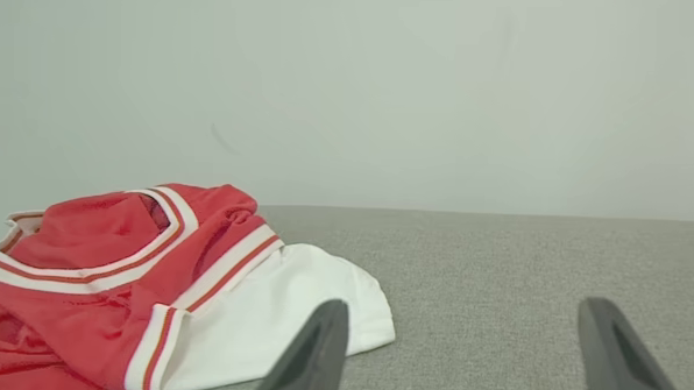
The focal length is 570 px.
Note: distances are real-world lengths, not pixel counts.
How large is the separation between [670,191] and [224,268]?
0.492 meters

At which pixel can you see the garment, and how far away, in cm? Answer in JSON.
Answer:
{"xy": [59, 324], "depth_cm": 31.3}

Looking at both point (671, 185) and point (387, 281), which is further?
point (671, 185)

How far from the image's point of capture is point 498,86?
23.61 inches

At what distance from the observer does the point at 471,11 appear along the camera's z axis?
0.587 meters

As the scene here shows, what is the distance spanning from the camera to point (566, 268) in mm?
354

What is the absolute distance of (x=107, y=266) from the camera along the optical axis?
340 millimetres

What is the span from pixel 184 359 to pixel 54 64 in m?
0.528

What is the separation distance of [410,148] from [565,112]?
0.172 m

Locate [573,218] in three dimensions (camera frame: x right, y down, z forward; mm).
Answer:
(188, 17, 446)

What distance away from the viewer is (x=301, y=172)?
683mm

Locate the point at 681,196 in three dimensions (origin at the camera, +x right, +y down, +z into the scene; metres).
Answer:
(0.372, -0.005, 0.580)

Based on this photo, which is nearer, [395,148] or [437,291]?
[437,291]

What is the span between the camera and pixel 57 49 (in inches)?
27.84

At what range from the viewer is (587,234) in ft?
1.347

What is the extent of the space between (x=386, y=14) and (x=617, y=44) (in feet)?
0.772

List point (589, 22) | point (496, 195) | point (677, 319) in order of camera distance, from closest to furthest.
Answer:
point (677, 319) < point (589, 22) < point (496, 195)

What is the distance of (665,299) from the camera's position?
302 millimetres
